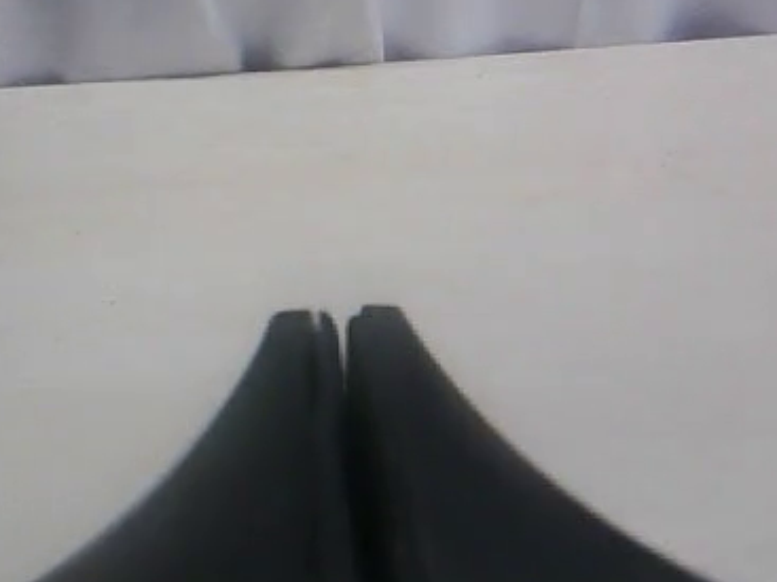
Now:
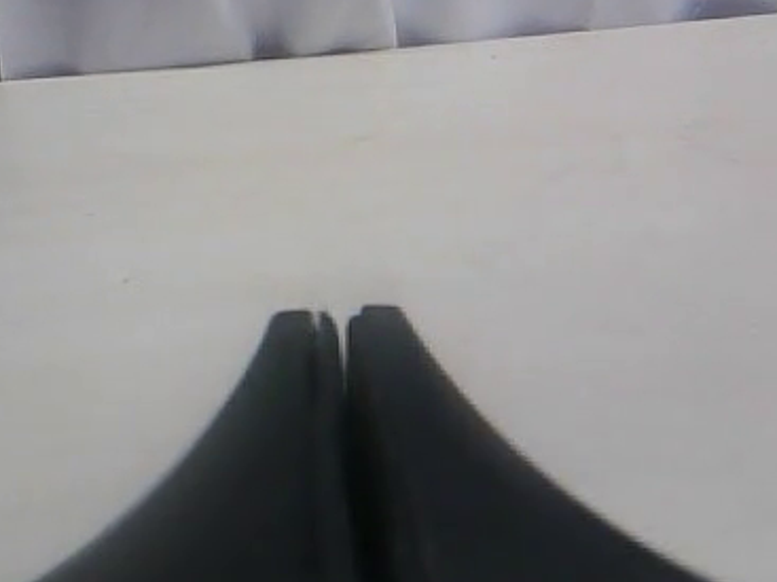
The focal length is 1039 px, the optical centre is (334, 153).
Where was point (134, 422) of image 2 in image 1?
[120, 449]
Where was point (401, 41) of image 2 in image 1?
[388, 56]
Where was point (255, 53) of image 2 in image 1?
[243, 65]
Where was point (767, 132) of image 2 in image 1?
[746, 160]
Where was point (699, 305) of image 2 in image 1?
[675, 339]
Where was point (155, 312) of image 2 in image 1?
[142, 335]
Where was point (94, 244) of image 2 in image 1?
[81, 262]
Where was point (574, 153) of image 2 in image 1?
[557, 177]
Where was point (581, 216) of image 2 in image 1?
[562, 244]
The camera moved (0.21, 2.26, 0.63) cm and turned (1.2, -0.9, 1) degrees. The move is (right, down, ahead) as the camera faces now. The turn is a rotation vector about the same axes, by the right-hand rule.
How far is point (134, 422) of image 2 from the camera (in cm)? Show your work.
Same point in image 1: (120, 449)
Lens distortion: small
With the camera's turn undone = (120, 449) rotated by (-1.2, 0.9, -1) degrees = (141, 475)
Parallax in y = 475 - 422 = 53 px
Pixels from centre = 475 - 153 = 322 px
Depth = (focal length * move down - pixels from centre * move ahead) / parallax = (1039 * 2.26 - 322 * 0.63) / 53 = (2348.14 - 202.86) / 53 = 2145.28 / 53 = 40.5 cm
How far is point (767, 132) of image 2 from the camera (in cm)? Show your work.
Same point in image 1: (746, 160)
Lens distortion: small
With the camera's turn undone = (746, 160) rotated by (-1.2, 0.9, -1) degrees = (765, 174)
Parallax in y = 174 - 132 = 42 px
Pixels from centre = 174 - 153 = 21 px
Depth = (focal length * move down - pixels from centre * move ahead) / parallax = (1039 * 2.26 - 21 * 0.63) / 42 = (2348.14 - 13.23) / 42 = 2334.91 / 42 = 55.6 cm
